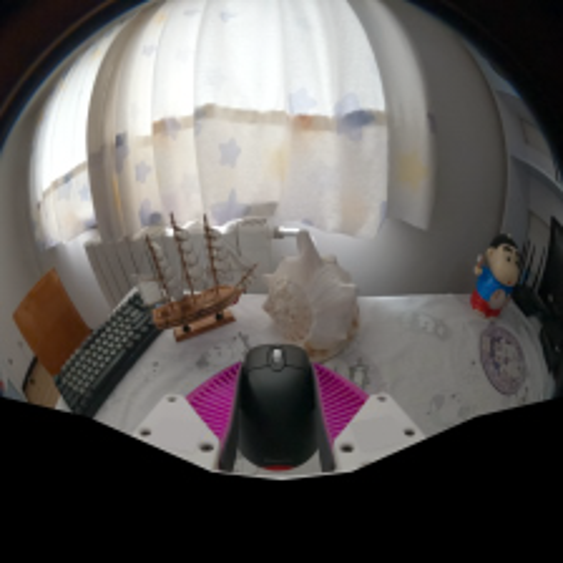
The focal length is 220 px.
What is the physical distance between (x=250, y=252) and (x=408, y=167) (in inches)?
21.15

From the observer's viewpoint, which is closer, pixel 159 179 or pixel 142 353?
pixel 142 353

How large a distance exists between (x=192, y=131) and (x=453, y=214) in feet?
2.90

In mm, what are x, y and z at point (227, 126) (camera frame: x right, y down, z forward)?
(-145, -411, 468)

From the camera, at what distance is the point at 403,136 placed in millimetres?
450

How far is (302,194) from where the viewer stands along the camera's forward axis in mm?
538

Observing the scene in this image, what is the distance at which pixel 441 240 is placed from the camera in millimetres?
629

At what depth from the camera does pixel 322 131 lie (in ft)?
1.42

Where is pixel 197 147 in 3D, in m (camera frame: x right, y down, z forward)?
(-0.220, -0.348, 0.464)

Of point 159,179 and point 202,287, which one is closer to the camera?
point 202,287

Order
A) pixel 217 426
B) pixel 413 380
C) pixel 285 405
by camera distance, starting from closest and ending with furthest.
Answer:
pixel 217 426, pixel 285 405, pixel 413 380

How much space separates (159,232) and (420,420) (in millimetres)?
815

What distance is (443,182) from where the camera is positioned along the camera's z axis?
20.13 inches

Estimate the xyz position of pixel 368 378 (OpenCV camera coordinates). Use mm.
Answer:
(143, 162, 319)

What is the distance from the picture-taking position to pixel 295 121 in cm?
42.1

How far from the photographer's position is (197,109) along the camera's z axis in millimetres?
401

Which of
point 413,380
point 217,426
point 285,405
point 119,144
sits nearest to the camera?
point 217,426

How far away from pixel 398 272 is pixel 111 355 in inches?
34.57

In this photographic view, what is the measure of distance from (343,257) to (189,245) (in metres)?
0.53

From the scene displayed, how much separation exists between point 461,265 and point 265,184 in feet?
2.65

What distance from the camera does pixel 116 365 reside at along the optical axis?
28.7cm

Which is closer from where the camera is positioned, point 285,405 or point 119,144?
point 285,405

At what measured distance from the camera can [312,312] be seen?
337mm
